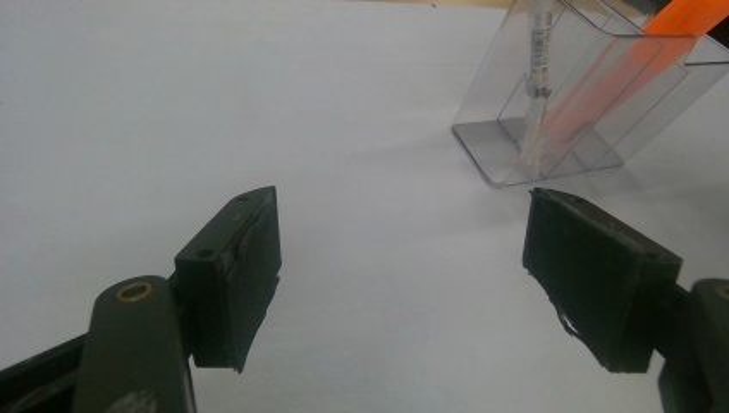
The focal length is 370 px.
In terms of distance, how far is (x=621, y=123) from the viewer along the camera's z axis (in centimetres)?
21.7

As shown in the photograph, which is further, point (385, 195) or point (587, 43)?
point (385, 195)

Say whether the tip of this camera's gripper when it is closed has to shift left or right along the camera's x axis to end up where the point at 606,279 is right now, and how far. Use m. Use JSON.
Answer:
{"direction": "right", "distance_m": 0.040}

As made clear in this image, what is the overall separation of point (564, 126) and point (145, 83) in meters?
0.24

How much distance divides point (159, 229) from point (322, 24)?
0.22 meters

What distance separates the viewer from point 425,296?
0.17 meters

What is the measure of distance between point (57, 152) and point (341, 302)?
158 mm

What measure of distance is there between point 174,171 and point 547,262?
175 millimetres

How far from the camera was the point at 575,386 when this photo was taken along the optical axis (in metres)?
0.16

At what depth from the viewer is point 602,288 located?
77 mm

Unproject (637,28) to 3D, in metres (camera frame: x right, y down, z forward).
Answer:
(0.131, -0.086, 0.179)

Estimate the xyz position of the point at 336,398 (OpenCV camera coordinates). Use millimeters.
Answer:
(-11, 73, 141)

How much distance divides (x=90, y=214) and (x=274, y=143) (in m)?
0.10

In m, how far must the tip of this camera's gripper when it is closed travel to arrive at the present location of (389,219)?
0.09

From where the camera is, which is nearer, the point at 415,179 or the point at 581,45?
the point at 581,45

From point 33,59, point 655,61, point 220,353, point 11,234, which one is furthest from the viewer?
point 33,59

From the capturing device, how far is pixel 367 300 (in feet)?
0.55

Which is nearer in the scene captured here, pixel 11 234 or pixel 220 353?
pixel 220 353

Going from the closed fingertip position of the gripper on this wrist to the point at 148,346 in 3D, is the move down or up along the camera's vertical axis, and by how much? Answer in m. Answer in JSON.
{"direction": "down", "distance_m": 0.017}

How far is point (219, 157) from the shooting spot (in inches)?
7.92

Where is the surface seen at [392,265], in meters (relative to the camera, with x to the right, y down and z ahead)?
(0.014, 0.029, 0.182)

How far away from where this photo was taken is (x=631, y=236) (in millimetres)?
75

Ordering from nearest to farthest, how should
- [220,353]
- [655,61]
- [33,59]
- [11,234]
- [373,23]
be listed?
1. [220,353]
2. [11,234]
3. [655,61]
4. [33,59]
5. [373,23]

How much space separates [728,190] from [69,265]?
421 mm

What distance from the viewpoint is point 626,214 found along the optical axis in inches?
9.52

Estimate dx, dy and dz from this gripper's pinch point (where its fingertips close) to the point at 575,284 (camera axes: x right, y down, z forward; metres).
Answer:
(0.039, 0.016, -0.026)

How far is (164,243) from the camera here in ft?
0.54
